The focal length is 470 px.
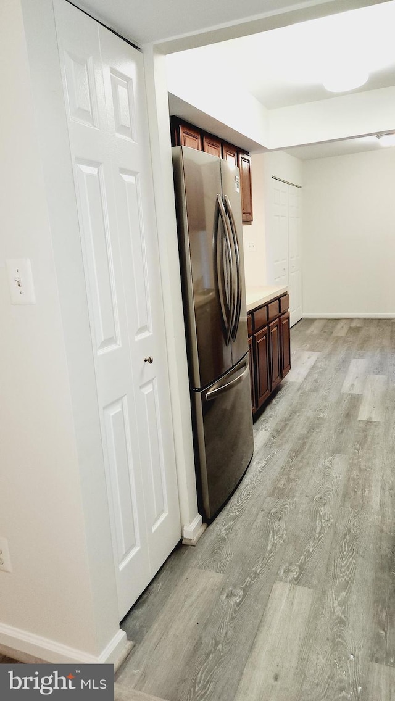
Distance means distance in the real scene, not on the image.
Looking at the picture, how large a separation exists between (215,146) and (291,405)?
2.12 m

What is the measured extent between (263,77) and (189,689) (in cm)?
363

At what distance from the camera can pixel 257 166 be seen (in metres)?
5.31

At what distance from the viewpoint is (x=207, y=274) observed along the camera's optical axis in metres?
2.22

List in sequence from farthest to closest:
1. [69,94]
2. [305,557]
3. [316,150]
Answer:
[316,150] > [305,557] > [69,94]

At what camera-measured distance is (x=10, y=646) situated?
167 centimetres

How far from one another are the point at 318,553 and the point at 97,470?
3.79 ft

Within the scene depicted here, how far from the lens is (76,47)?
142 centimetres

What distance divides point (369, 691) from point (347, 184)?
6.76 metres

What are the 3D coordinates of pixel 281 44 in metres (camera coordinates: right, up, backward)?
(0.51, 1.86, -2.89)

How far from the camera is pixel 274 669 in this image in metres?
1.54

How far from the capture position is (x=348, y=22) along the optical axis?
8.70 feet

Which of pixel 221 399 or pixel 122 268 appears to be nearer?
pixel 122 268

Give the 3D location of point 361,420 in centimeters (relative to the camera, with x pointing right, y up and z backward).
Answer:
(122, -52, -353)

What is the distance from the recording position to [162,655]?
1.62 metres

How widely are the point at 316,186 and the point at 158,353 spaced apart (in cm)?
609

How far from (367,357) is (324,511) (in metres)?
3.08

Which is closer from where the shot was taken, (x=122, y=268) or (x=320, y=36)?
(x=122, y=268)

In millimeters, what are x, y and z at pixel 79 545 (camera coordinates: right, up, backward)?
(-367, -609, -1479)

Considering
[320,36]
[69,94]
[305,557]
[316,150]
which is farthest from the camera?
[316,150]

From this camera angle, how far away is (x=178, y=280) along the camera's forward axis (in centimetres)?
207

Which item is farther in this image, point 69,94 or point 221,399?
point 221,399

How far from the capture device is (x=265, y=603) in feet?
6.01
